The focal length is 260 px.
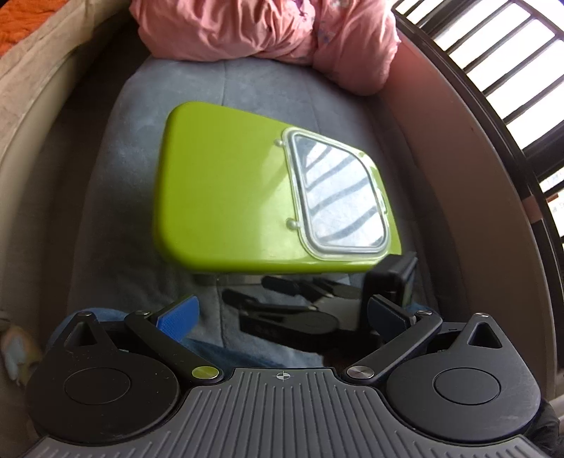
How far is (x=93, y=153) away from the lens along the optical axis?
0.64 metres

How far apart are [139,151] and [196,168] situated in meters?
0.21

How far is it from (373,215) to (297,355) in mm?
259

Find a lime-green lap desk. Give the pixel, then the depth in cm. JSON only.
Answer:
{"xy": [225, 190], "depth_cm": 28.5}

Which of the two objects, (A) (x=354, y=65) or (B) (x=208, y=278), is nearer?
(B) (x=208, y=278)

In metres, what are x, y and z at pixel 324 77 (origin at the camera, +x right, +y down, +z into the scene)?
(0.147, -0.573, 0.863)

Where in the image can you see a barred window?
[510, 81]

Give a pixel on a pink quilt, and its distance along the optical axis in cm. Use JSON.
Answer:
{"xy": [267, 31], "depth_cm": 52.1}

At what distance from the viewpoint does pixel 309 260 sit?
0.30 m

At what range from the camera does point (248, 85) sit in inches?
25.13

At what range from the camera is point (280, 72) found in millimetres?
750

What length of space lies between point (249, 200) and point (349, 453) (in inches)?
10.84

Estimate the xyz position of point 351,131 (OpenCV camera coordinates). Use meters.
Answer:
(0.207, -0.313, 0.772)

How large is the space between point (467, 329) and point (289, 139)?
34.7 cm

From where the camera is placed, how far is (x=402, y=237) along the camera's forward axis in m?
0.65

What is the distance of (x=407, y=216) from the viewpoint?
705 millimetres

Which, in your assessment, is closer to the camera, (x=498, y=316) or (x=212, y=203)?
(x=212, y=203)

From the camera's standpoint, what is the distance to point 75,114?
2.065 feet

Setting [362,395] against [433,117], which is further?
[433,117]

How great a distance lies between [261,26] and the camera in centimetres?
49.6

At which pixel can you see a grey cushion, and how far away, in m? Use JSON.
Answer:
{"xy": [148, 197], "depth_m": 0.382}
